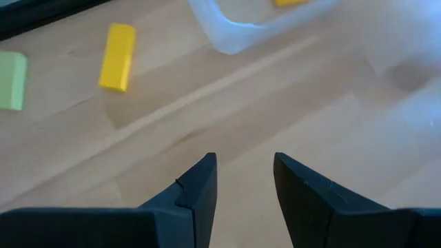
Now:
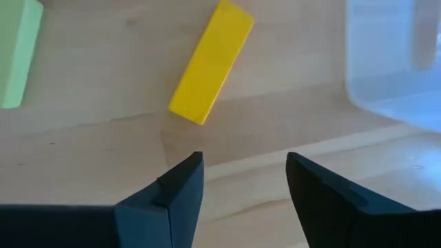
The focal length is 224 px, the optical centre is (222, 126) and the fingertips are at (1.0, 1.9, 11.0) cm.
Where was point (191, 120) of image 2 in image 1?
[115, 88]
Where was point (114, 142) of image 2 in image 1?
[76, 118]
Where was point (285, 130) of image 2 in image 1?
[184, 81]
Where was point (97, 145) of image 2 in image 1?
[65, 122]
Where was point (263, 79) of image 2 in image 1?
[157, 57]
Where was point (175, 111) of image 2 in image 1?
[104, 85]
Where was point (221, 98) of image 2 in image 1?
[134, 74]
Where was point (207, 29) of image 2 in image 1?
[107, 39]
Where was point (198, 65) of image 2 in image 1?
[108, 57]
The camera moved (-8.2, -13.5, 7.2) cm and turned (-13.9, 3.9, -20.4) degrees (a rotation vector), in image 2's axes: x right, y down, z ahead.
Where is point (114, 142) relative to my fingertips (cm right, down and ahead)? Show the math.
Match in image 1: (76, 118)
Lens distortion: small
Without the rotation = (76, 118) rotated by (13.9, -3.9, 20.4) degrees = (66, 0)
Parallax in y = 0 − 142 = -142 px
Pixels from centre = 0 − 126 = -126 px
Depth = (focal length × move down − pixels from centre × move ahead) / parallax = (224 × (-13.5) − (-126) × 7.2) / (-142) = (-3024 − (-907.2)) / (-142) = -2116.8 / (-142) = 14.9 cm
Right of the camera = (x − centre x) × depth / focal length = (114 − 222) × 14.9 / 224 = -7.2 cm
Down from the camera = (y − centre y) × depth / focal length = (142 − 126) × 14.9 / 224 = 1.1 cm
From the fingertips = (right, down, depth) − fingertips = (-7.2, 1.1, 14.9) − (1.0, 1.9, 11.0) = (-8.2, -0.8, 3.9) cm
Would the fingertips close on that exact spot? no
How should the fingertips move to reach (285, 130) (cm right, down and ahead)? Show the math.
Match in image 1: (184, 81)
Lens distortion: small
Without the rotation = (184, 81) rotated by (13.9, -3.9, 20.4) degrees = (194, 6)
Parallax in y = 6 − 130 = -124 px
Pixels from centre = 6 − 126 = -120 px
Depth = (focal length × move down − pixels from centre × move ahead) / parallax = (224 × (-13.5) − (-120) × 7.2) / (-124) = (-3024 − (-864)) / (-124) = -2160 / (-124) = 17.4 cm
Right of the camera = (x − centre x) × depth / focal length = (285 − 222) × 17.4 / 224 = 4.9 cm
Down from the camera = (y − centre y) × depth / focal length = (130 − 126) × 17.4 / 224 = 0.3 cm
From the fingertips = (right, down, depth) − fingertips = (4.9, 0.3, 17.4) − (1.0, 1.9, 11.0) = (3.9, -1.6, 6.4) cm
Would the fingertips close on that exact spot? no
